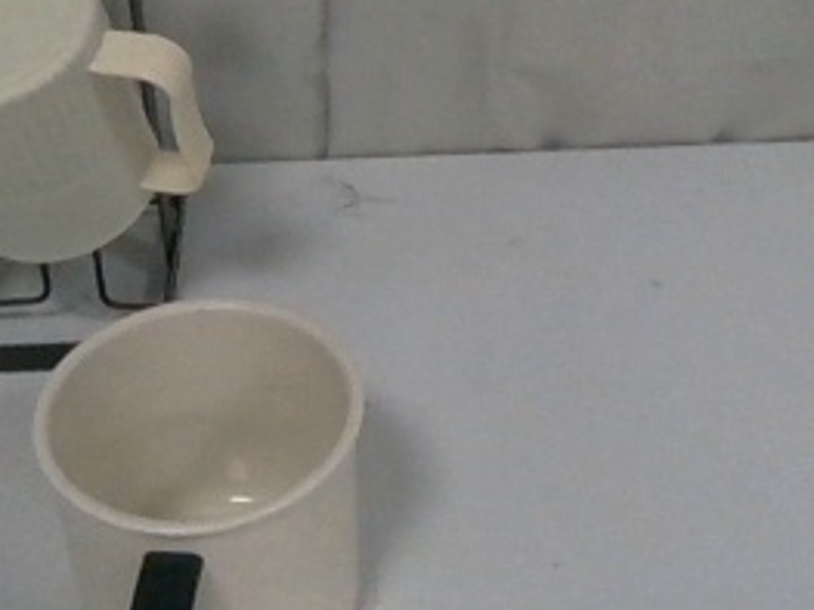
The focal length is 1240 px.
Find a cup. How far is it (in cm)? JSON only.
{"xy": [196, 428], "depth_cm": 41.8}
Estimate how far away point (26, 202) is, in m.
0.436
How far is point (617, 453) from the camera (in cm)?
45.1
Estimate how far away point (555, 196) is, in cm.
59.4
